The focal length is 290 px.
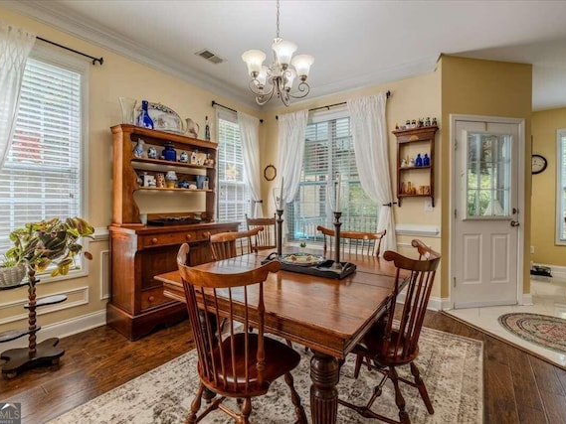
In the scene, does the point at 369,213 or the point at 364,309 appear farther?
the point at 369,213

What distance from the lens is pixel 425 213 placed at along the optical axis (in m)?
3.57

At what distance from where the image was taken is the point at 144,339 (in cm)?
261

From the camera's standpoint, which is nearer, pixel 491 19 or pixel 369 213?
pixel 491 19

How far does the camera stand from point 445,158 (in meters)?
3.44

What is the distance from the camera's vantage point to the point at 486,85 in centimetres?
346

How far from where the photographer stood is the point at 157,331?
110 inches

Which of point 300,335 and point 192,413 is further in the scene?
point 192,413

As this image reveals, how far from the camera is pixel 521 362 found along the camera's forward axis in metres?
2.30

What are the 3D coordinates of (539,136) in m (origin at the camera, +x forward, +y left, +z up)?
(5.12, -4.46, 1.31)

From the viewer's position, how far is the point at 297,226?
15.3 ft

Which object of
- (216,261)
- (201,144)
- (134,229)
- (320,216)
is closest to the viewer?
(216,261)

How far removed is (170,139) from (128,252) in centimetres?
128

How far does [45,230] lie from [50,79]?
1415 millimetres

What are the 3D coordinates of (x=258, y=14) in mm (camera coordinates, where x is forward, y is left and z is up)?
(2531, 223, 1749)

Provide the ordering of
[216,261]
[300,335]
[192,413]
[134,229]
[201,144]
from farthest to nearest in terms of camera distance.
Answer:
[201,144]
[134,229]
[216,261]
[192,413]
[300,335]

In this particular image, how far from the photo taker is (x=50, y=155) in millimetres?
2524

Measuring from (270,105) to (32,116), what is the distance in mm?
3198

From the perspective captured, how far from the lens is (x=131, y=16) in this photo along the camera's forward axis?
2.57 metres

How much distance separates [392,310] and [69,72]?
3.32 meters

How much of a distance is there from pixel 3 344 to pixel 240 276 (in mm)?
2536

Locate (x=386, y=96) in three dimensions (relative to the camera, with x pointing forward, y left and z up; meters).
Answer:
(3.76, -1.34, 1.50)

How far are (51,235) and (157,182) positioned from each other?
1.22m
